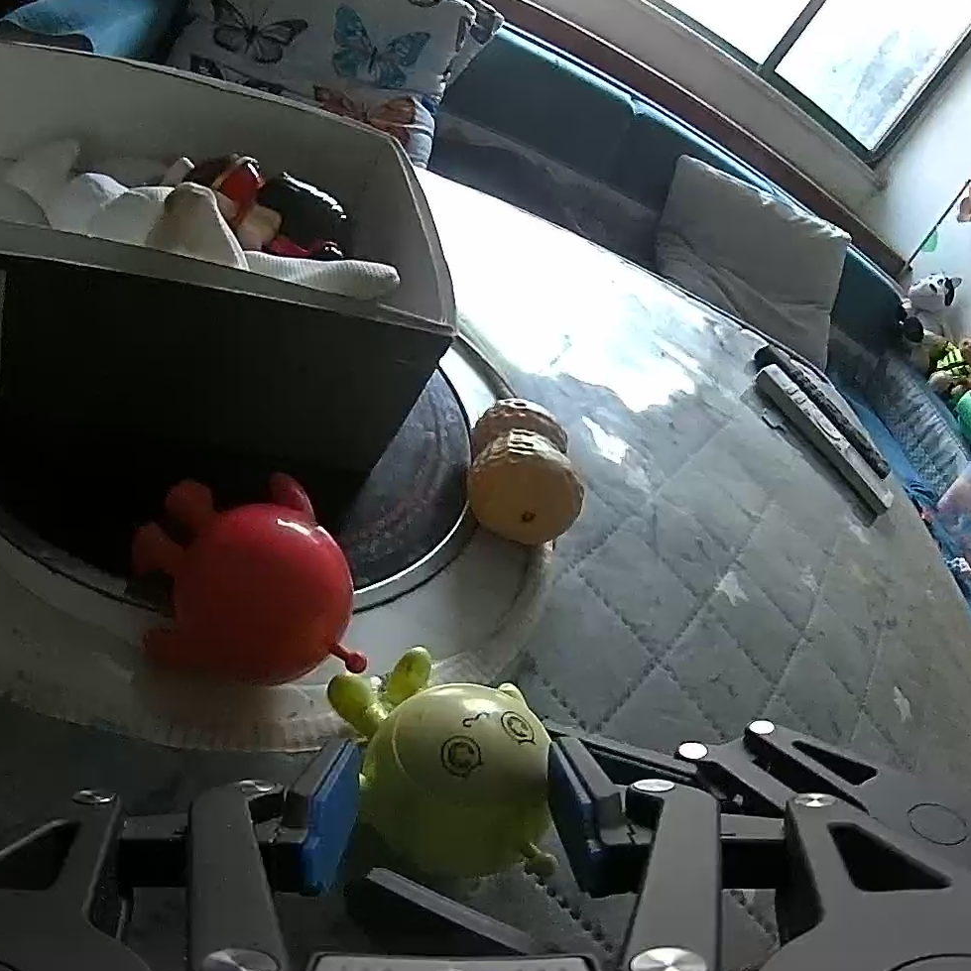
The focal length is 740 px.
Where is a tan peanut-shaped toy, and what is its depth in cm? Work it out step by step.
Location: (525, 472)
Edges: (468, 472), (577, 472)
Apparent size = 577 - 468 = 109 px
Actual size ~ 4.2 cm
Depth = focal length * actual size / apparent size = 740 * 4.2 / 109 = 28.5 cm
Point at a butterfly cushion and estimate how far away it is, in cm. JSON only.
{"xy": [331, 31], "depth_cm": 118.4}
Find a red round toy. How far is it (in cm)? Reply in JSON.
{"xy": [247, 591], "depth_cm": 17.8}
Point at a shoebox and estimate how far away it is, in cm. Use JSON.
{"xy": [73, 308], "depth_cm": 18.3}
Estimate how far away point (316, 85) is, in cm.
123.3
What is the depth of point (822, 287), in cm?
178.8
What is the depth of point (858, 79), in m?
2.114
